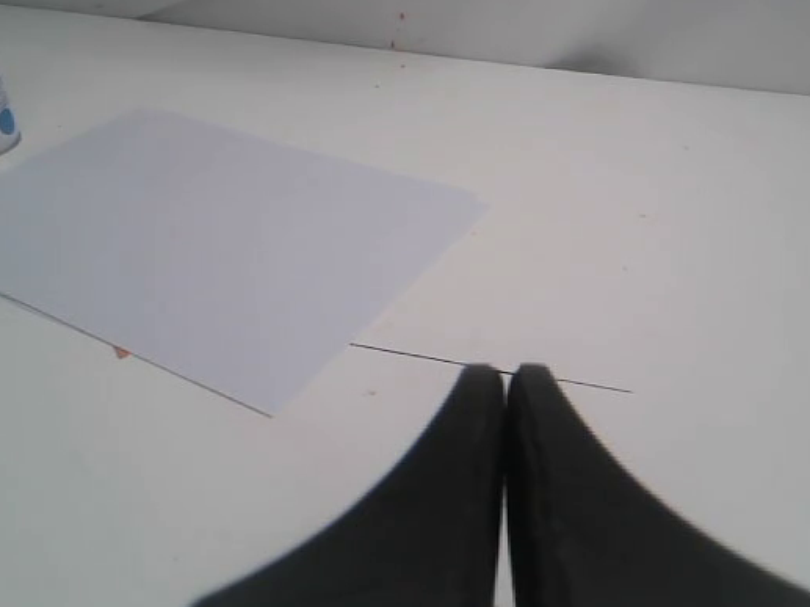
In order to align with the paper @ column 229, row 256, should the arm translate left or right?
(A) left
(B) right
(A)
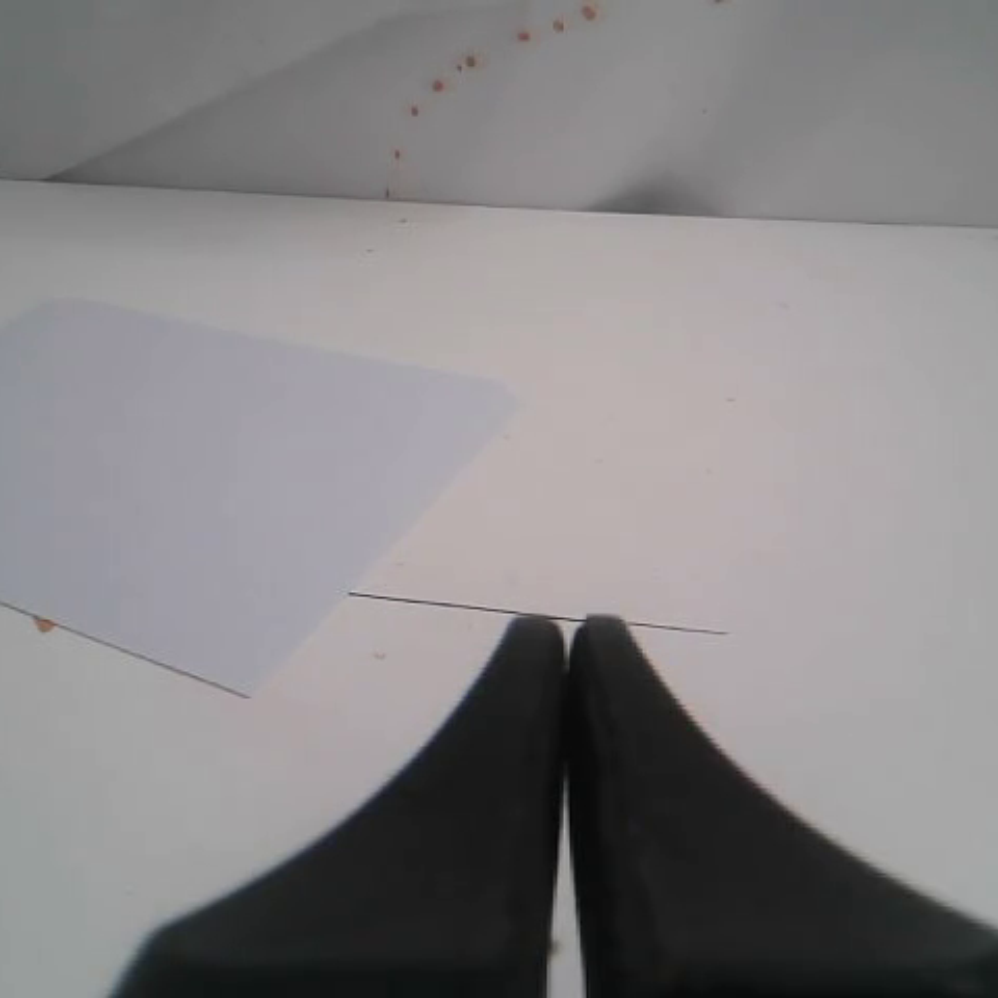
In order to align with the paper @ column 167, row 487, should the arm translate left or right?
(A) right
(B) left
(B)
